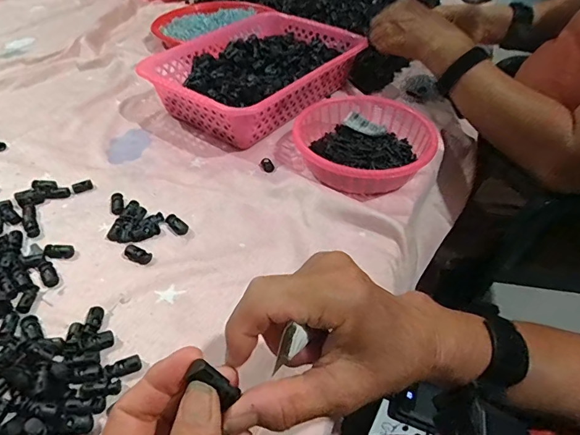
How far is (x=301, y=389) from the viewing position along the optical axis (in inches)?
8.13

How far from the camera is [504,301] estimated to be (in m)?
0.70

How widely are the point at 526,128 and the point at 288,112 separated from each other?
29.8 cm

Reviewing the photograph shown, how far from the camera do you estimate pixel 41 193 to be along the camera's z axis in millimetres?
487

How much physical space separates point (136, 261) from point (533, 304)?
62.5cm

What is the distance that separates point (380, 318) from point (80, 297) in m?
0.30

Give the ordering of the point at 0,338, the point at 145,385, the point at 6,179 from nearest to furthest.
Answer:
the point at 145,385, the point at 0,338, the point at 6,179

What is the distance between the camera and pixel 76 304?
1.265 feet

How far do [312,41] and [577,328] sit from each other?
0.65 metres

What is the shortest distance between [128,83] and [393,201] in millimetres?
469

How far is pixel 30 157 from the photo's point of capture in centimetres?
54.0

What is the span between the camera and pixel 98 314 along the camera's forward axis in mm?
372

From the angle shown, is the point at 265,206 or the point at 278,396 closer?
the point at 278,396

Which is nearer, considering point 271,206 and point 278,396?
point 278,396

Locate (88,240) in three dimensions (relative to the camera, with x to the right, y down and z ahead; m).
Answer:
(-0.214, 0.024, 0.444)

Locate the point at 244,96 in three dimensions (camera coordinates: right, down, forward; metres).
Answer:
(-0.061, -0.161, 0.562)

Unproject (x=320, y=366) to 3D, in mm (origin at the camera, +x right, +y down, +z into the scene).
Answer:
(15, 76, 217)

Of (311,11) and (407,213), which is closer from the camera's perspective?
(407,213)

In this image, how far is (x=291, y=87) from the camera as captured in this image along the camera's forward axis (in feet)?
1.81

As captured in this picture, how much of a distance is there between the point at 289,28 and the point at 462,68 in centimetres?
29.9

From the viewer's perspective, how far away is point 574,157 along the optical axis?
19.39 inches

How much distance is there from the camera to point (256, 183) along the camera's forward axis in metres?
0.50

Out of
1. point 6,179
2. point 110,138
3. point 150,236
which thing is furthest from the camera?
point 110,138
